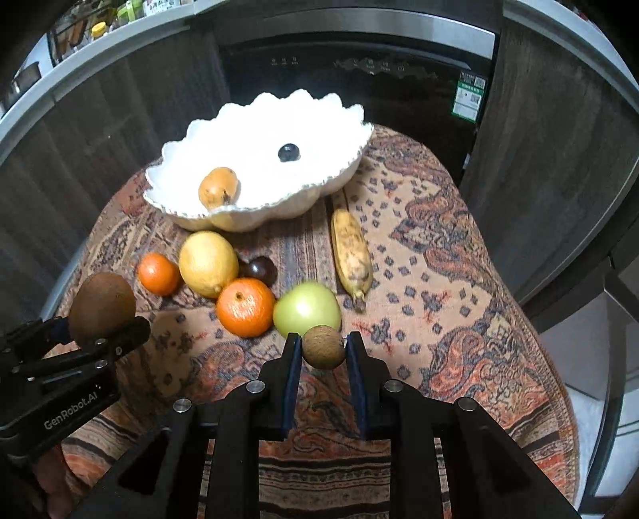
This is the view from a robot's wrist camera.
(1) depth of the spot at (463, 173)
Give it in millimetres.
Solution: Approximately 394 mm
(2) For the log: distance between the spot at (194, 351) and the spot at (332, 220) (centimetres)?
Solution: Approximately 17.7 cm
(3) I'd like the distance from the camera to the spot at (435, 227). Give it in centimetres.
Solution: Approximately 23.8 cm
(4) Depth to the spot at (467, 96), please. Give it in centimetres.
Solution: Approximately 26.7 cm
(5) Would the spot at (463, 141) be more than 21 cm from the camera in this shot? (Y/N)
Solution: Y
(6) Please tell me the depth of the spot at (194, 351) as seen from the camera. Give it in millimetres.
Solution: Approximately 190 mm
